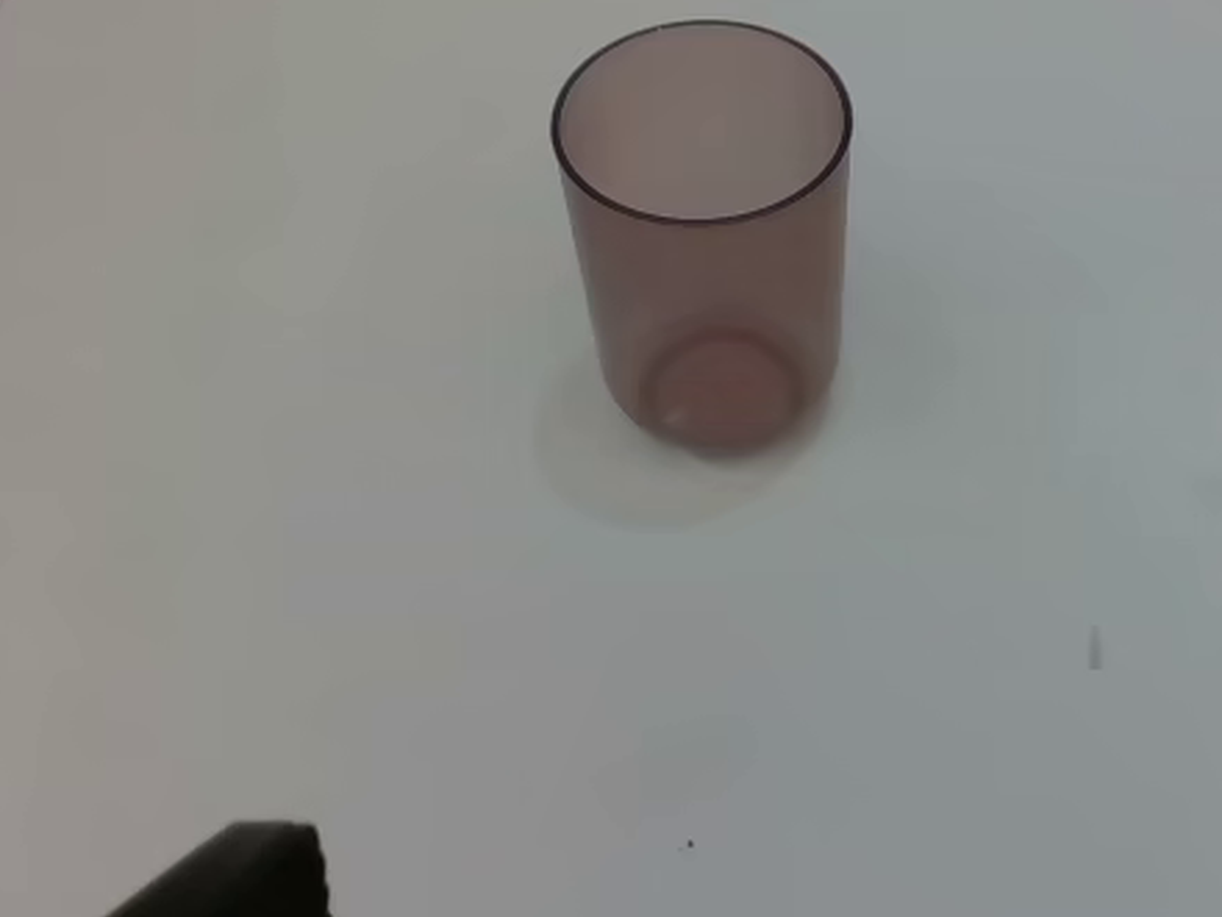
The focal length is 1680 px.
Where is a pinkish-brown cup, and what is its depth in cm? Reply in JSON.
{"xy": [704, 243], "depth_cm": 39.3}
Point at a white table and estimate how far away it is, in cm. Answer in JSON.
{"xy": [262, 473], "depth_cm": 46.2}
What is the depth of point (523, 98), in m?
0.561
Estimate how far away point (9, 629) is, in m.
0.431
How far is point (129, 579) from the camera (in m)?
0.440
